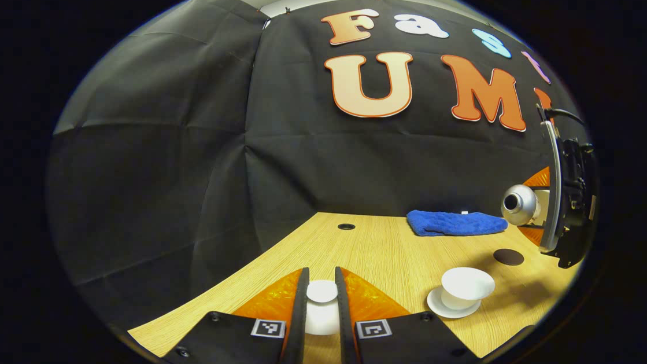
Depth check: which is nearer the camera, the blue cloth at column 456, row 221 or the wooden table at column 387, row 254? the wooden table
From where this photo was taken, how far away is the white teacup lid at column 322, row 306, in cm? 9.0 cm
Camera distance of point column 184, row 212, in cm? 39.0 cm
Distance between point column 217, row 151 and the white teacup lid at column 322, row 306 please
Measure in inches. 22.9 in
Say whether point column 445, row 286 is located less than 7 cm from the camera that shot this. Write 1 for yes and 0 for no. 0
